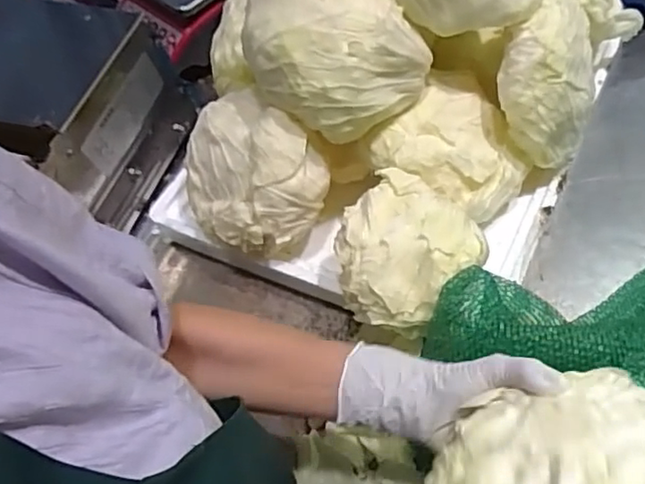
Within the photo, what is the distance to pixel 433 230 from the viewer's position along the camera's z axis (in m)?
0.532

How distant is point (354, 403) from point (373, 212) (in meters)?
0.204

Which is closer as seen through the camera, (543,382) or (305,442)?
(543,382)

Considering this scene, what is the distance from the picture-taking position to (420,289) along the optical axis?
1.736 feet

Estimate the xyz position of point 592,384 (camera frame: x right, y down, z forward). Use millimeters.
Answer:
(169, 89, 345)

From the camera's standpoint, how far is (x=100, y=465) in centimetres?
24.4

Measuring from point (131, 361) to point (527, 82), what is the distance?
0.443m

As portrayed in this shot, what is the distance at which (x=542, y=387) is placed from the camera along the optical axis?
1.145ft

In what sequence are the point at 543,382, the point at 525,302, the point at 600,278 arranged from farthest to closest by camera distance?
1. the point at 600,278
2. the point at 525,302
3. the point at 543,382

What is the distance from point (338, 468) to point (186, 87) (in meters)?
0.518

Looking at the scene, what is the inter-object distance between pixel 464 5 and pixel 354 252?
9.45 inches

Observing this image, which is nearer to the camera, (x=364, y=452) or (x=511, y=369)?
(x=511, y=369)

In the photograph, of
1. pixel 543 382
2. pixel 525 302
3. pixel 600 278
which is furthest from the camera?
pixel 600 278

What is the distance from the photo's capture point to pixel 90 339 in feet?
0.891

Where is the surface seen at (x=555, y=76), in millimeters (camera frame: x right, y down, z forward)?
(224, -156, 553)

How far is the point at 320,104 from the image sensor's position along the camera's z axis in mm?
558

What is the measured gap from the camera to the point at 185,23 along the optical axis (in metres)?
0.818

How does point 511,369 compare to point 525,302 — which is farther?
point 525,302

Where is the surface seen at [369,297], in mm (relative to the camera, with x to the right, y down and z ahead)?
(47, 52, 540)

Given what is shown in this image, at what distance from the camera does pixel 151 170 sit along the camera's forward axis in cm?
77.8

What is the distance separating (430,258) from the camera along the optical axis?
0.525 meters

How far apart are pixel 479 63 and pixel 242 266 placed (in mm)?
353

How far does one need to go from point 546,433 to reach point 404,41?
368 millimetres
